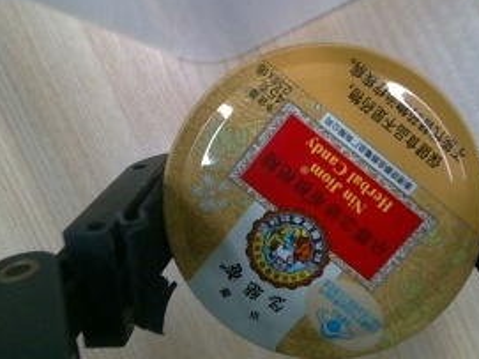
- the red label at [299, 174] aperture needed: 1.3 cm
